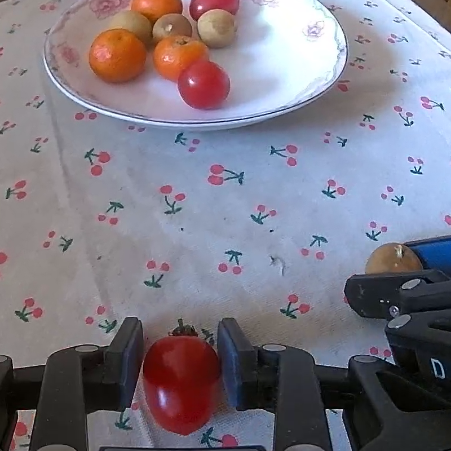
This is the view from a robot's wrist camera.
<question>Estimate the camera's range to the red tomato seen at (204, 85).
A. 13.9 cm
B. 21.3 cm
C. 32.7 cm</question>
<answer>B</answer>
<question>Camera distance of the brown fruit seen at (392, 257)?
A. 6.9 cm
B. 16.3 cm
C. 10.6 cm</question>
<answer>B</answer>
<question>How broad is the red tomato seen at (204, 85)?
A. 2.7 cm
B. 5.0 cm</question>
<answer>A</answer>
